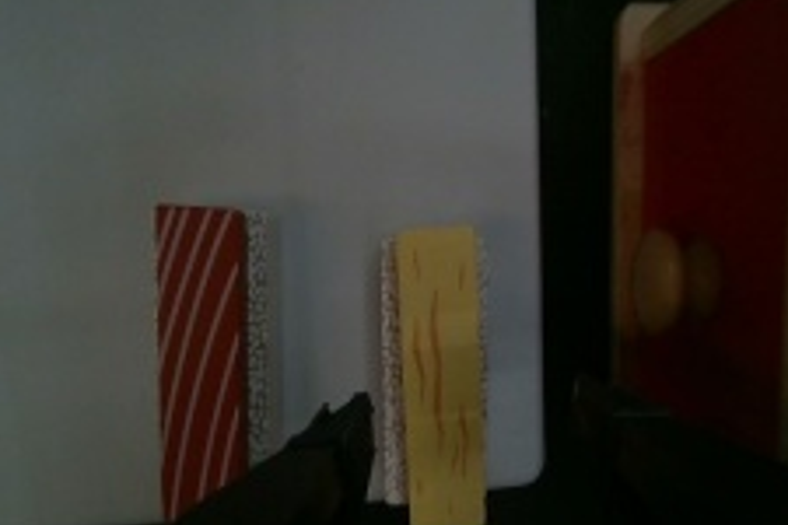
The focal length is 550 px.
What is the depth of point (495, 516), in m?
0.226
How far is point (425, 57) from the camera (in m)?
0.204
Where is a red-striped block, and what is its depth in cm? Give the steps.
Position in the image: (201, 250)
Endpoints: (158, 364), (242, 362)
Apparent size = √((242 − 158)² + (364 − 362)²) = 84 px
Real size ≈ 2.6 cm
Distance = focal length × real size ÷ apparent size = 550 × 2.6 ÷ 84 = 17.0 cm
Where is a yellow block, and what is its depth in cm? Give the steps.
Position in the image: (439, 309)
Endpoints: (406, 382), (483, 378)
Apparent size = √((483 − 406)² + (382 − 378)²) = 77 px
Real size ≈ 2.6 cm
Distance = focal length × real size ÷ apparent size = 550 × 2.6 ÷ 77 = 18.6 cm
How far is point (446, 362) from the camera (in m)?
0.183
